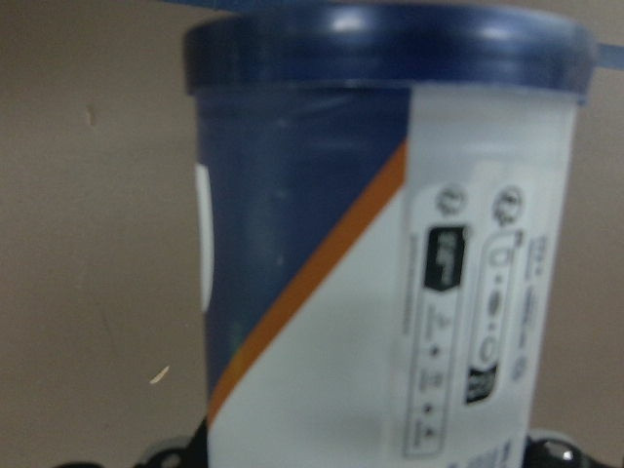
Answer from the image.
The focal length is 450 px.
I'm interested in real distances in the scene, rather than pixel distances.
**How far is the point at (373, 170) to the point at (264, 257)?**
2.1 cm.

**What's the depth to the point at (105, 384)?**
17.3 cm.

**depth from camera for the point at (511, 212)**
16.8 cm.

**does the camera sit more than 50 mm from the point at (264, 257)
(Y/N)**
Y.

